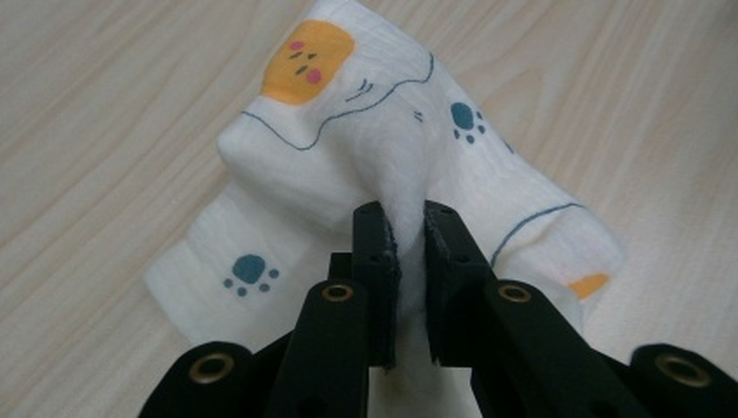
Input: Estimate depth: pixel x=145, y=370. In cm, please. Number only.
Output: 12.9
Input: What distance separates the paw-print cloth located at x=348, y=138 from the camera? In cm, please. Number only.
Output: 10.1
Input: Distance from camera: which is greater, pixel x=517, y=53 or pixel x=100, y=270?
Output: pixel x=517, y=53
